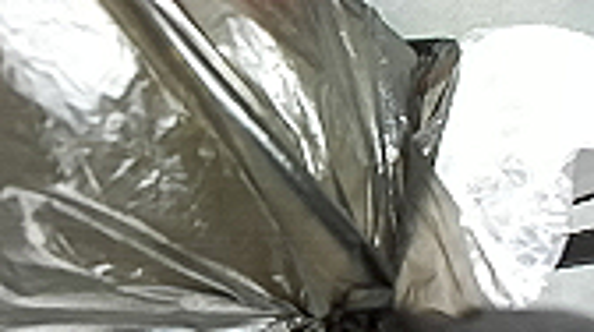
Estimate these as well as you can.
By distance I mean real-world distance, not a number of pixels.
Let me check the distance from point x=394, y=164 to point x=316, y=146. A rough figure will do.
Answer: Straight line: 3 cm.
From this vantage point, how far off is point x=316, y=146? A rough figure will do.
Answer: Close to 13 cm.
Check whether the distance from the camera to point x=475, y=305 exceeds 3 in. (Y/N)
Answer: Y
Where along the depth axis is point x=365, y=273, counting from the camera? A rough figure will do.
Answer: Around 13 cm.
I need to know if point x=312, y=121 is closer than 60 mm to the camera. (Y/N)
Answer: N
